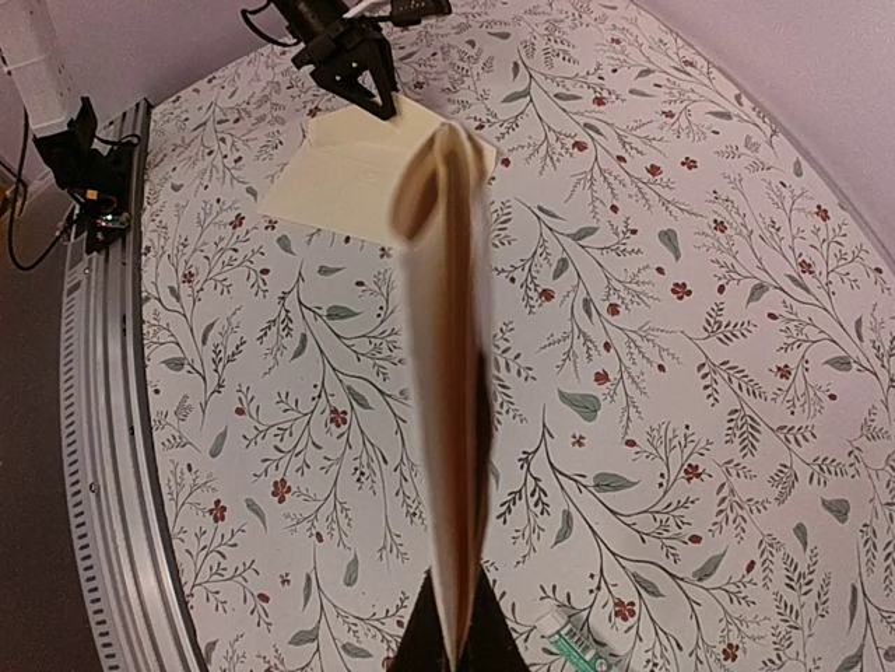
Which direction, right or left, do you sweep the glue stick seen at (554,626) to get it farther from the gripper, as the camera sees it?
right
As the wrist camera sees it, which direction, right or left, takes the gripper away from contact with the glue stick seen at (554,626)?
left
